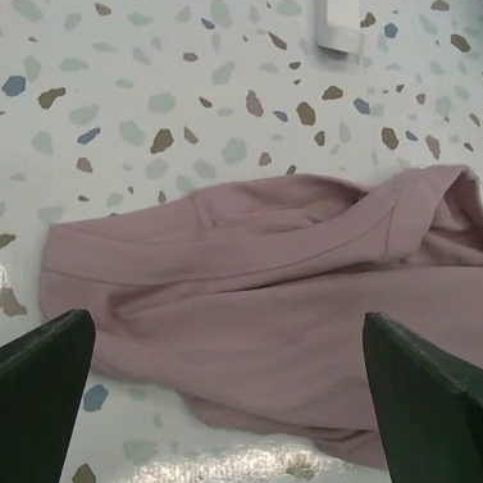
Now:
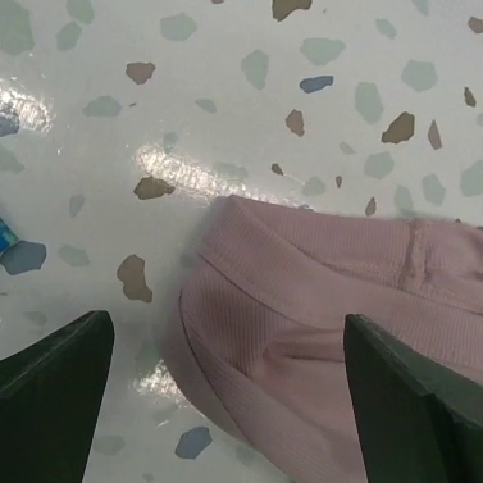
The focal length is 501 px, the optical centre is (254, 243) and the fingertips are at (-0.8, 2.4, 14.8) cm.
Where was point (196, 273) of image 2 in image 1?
[47, 282]
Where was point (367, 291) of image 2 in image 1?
[177, 249]
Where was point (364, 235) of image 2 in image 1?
[161, 215]
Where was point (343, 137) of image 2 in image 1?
[123, 161]
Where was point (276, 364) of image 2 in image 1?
[127, 319]
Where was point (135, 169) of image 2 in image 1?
out of view
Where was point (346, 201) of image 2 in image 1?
[142, 200]
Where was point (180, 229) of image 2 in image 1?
[29, 260]
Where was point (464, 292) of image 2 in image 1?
[245, 225]
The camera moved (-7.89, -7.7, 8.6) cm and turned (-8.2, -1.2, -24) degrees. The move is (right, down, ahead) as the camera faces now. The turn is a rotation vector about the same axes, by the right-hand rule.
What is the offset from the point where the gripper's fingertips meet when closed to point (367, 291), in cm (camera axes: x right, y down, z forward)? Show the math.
In image 1: (177, 249)
Lens distortion: small
Without the rotation = (177, 249) rotated by (8.2, 1.2, 24) degrees = (206, 149)
Disparity in x = 206 - 367 = -161 px
Pixels from centre = 206 - 254 = -48 px
Depth = (focal length * move right - pixels from centre * move ahead) / disparity = (501 * (-7.89) - (-48) * 8.6) / (-161) = (-3952.89 - (-412.8)) / (-161) = -3540.09 / (-161) = 22.0 cm
Right of the camera = (x - centre x) * depth / focal length = (367 - 254) * 22.0 / 501 = 5.0 cm
Down from the camera = (y - centre y) * depth / focal length = (291 - 243) * 22.0 / 501 = 2.1 cm
Offset = (right, down, depth) - fingertips = (5.0, 2.1, 22.0) - (-0.8, 2.4, 14.8) = (5.8, -0.3, 7.2) cm
Between the fingers? no
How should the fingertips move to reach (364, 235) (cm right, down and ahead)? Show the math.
In image 1: (161, 215)
Lens distortion: small
Without the rotation = (161, 215) rotated by (8.2, 1.2, 24) degrees = (204, 110)
Disparity in x = 204 - 364 = -160 px
Pixels from centre = 204 - 254 = -50 px
Depth = (focal length * move right - pixels from centre * move ahead) / disparity = (501 * (-7.89) - (-50) * 8.6) / (-160) = (-3952.89 - (-430)) / (-160) = -3522.89 / (-160) = 22.0 cm
Right of the camera = (x - centre x) * depth / focal length = (364 - 254) * 22.0 / 501 = 4.8 cm
Down from the camera = (y - centre y) * depth / focal length = (235 - 243) * 22.0 / 501 = -0.4 cm
Offset = (right, down, depth) - fingertips = (4.8, -0.4, 22.0) - (-0.8, 2.4, 14.8) = (5.6, -2.8, 7.2) cm
Between the fingers? no
